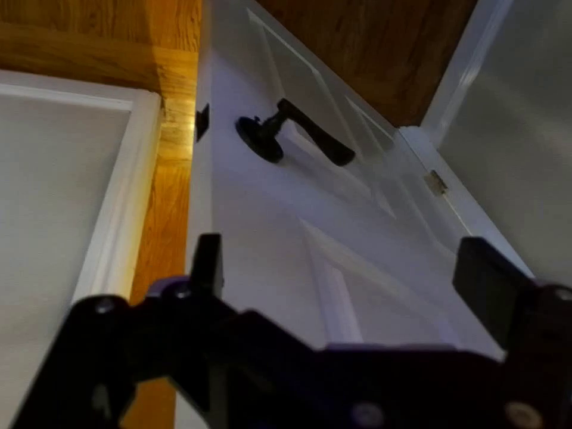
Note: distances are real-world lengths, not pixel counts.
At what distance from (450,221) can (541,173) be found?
243 millimetres

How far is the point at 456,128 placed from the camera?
1.401 meters

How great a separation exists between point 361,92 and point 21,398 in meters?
1.288

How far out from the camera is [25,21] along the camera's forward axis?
1.198 m

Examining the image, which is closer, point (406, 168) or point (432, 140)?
point (406, 168)

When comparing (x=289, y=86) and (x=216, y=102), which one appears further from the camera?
(x=289, y=86)

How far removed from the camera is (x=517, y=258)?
1.098m

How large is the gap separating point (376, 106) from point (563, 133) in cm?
62.2

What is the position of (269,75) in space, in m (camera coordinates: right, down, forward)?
(-0.028, -0.233, 0.735)

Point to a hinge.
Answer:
[435, 181]

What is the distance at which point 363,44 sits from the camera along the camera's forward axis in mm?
1391

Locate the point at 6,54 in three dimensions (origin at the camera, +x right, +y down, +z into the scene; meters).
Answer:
(-0.822, -0.471, 1.244)

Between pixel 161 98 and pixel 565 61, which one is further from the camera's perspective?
pixel 161 98

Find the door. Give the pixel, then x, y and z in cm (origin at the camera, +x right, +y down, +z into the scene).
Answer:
(257, 203), at (-2.5, -0.9, 37.7)

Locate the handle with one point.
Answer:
(260,140)

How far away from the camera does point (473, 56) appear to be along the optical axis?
1.353m

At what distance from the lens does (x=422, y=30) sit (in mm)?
1393

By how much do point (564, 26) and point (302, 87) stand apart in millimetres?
672

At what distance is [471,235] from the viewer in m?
1.121

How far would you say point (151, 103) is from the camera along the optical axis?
130.4cm
